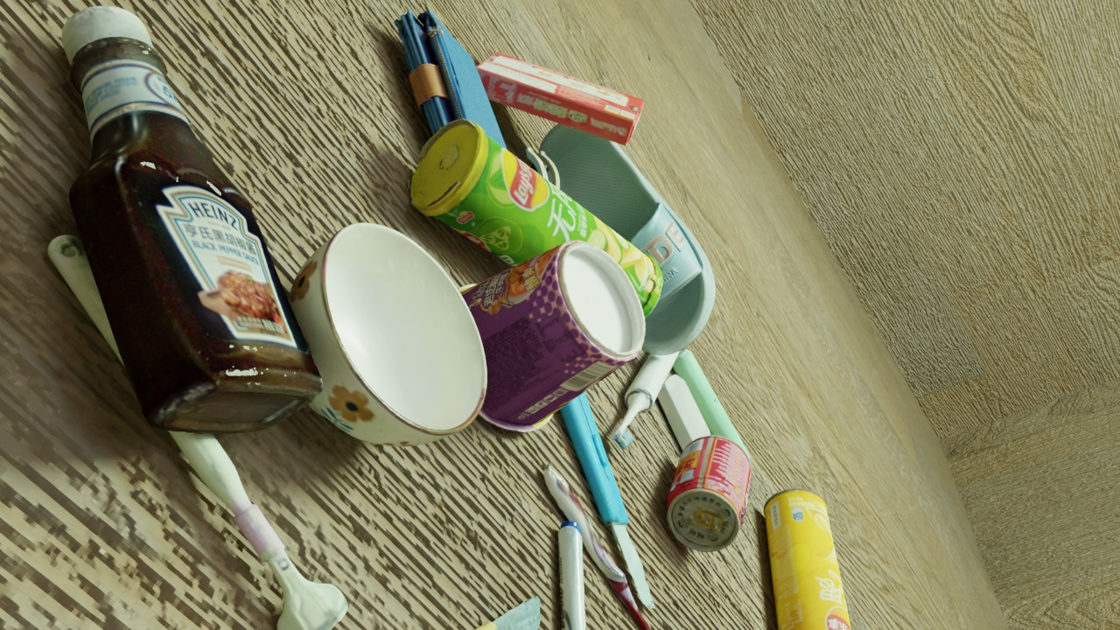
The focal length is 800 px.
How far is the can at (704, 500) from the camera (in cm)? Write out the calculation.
Edges: (710, 435), (710, 551)
True size across the view ≈ 10.1 cm
Size in the image = 551 - 435 = 116 px
Depth = focal length × true size / size in the image = 800 × 10.1 / 116 = 69.7 cm
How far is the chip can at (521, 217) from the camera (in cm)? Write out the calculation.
Edges: (426, 143), (650, 313)
True size across the view ≈ 21.4 cm
Size in the image = √((650 - 426)² + (313 - 143)²) = 281 px
Depth = focal length × true size / size in the image = 800 × 21.4 / 281 = 60.9 cm
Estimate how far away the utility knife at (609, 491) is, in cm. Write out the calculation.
Edges: (574, 399), (644, 607)
True size across the view ≈ 16.5 cm
Size in the image = √((644 - 574)² + (607 - 399)²) = 219 px
Depth = focal length × true size / size in the image = 800 × 16.5 / 219 = 60.3 cm
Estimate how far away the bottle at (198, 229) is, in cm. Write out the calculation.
Edges: (74, 13), (247, 431)
True size across the view ≈ 18.9 cm
Size in the image = √((247 - 74)² + (431 - 13)²) = 452 px
Depth = focal length × true size / size in the image = 800 × 18.9 / 452 = 33.5 cm
